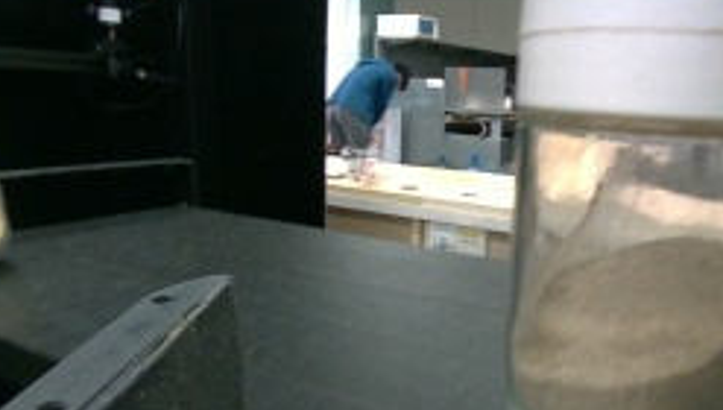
**Is the point at 349,288 more remote from the camera than the point at 282,250?**
no

**Work out whether the point at 7,133 or the point at 279,265 is the more distant one.**
the point at 7,133

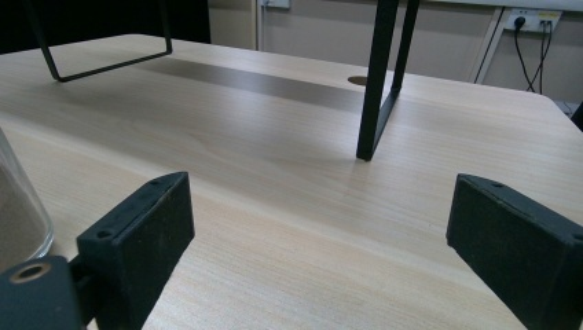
**Is the point at 267,167 more remote from the camera than the point at 569,30?**
no

**Work out whether the point at 55,59 or the point at 420,15 is the more distant one.**
the point at 420,15

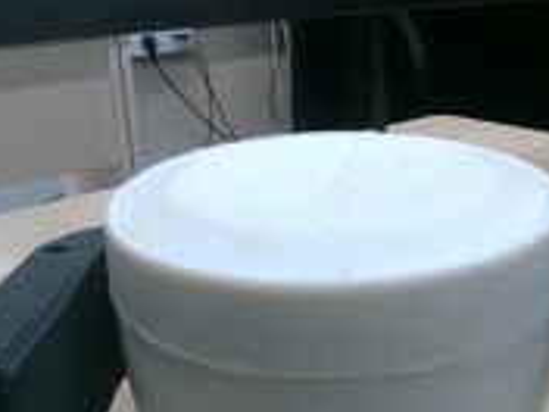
**Is the point at 347,35 more remote from the camera than the point at 226,67?**
no

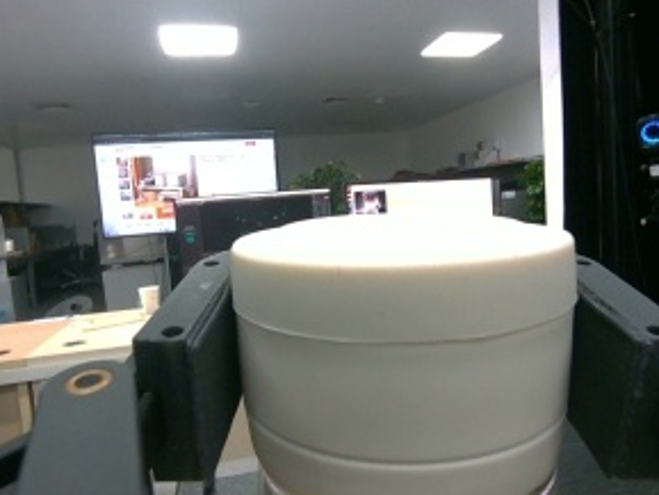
**Is the point at 448,393 more remote from the camera than the point at 564,96?**
no

